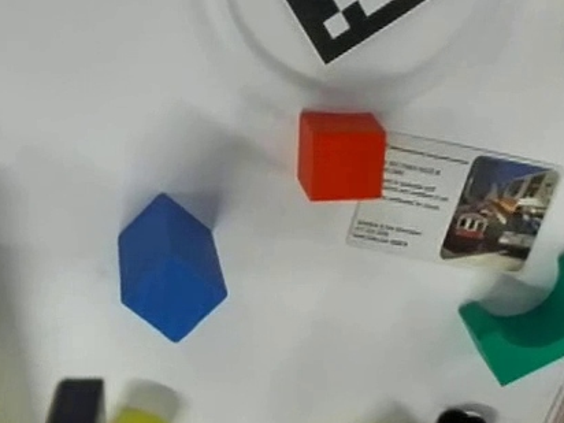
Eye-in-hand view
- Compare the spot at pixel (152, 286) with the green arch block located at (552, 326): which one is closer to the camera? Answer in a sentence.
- Between the spot at pixel (152, 286) and the green arch block located at (552, 326), the one closer to the camera is the spot at pixel (152, 286).
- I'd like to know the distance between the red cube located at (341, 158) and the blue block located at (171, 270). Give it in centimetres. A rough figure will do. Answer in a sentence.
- distance from the red cube located at (341, 158) to the blue block located at (171, 270) is roughly 8 centimeters
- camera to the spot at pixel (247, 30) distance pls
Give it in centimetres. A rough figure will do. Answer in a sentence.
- The spot at pixel (247, 30) has a depth from the camera of 41 centimeters.
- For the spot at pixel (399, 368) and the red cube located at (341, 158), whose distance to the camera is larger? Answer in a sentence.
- Comparing the red cube located at (341, 158) and the spot at pixel (399, 368), the more distant object is the spot at pixel (399, 368).
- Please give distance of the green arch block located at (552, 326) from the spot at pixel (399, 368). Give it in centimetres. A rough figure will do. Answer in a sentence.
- Measured point to point, the green arch block located at (552, 326) and the spot at pixel (399, 368) are 7 centimeters apart.
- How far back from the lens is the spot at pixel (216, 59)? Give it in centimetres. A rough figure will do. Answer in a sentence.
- The spot at pixel (216, 59) has a depth from the camera of 41 centimeters.
